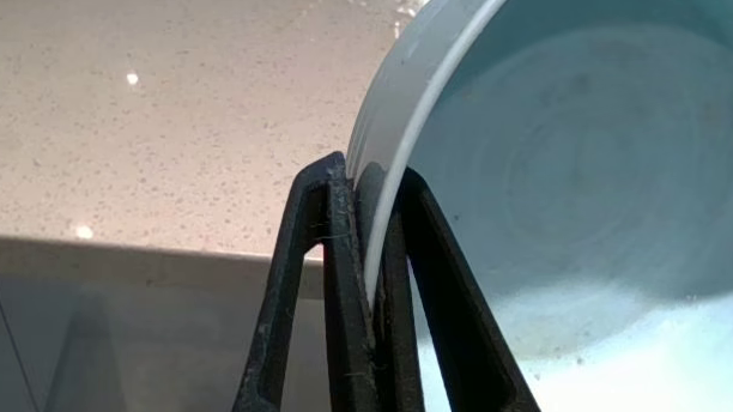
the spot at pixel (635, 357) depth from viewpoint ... 8.7in
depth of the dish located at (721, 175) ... 8.6in
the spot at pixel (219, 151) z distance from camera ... 19.8in
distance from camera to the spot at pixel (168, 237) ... 17.5in
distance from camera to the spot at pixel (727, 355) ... 8.4in
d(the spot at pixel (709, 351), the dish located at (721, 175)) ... 1.9in
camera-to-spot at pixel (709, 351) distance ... 8.5in
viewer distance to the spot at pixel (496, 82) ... 7.9in
